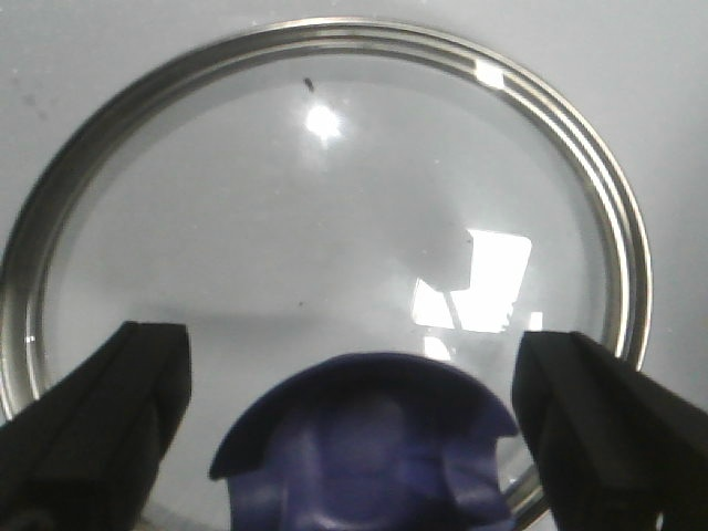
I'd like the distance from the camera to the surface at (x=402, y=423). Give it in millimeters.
100 mm
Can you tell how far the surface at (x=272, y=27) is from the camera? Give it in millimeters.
126 mm
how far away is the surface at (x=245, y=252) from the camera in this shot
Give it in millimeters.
143 mm
